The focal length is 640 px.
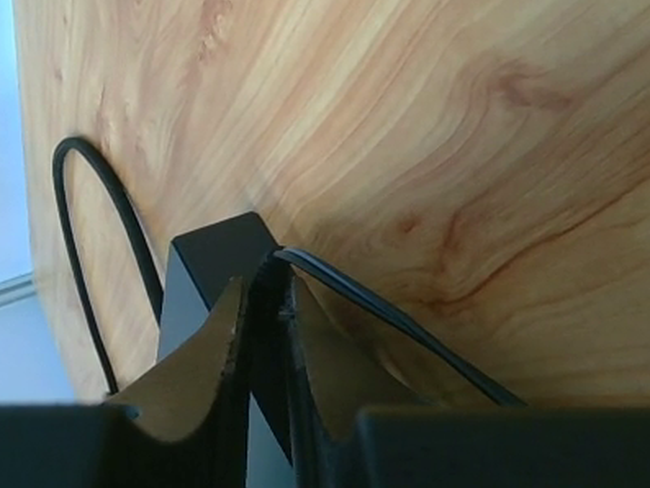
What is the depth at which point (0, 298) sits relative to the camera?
0.951 m

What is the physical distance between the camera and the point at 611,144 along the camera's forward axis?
0.257 ft

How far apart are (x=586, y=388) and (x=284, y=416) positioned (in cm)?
6.6

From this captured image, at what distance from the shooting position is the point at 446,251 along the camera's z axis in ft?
0.364

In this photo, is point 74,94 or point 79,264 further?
point 79,264

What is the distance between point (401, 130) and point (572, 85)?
0.114ft

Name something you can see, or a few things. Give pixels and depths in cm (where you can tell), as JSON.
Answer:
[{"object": "thin black cord", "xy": [406, 328]}, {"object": "switch", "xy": [210, 269], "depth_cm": 15.7}]

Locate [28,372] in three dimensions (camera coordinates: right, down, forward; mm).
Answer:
(-460, 200, 960)

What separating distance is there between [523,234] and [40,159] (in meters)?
0.480

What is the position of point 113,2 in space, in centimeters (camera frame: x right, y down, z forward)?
(-7.6, -8.7, 21.7)

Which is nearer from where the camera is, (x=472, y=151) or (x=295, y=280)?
(x=472, y=151)

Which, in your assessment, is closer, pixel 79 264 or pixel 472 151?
pixel 472 151

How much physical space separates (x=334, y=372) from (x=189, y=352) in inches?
0.91

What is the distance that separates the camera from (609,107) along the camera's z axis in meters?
0.076

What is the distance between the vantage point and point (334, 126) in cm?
12.7

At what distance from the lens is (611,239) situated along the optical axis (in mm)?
83

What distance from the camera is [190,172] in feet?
0.677

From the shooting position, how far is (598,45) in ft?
0.246
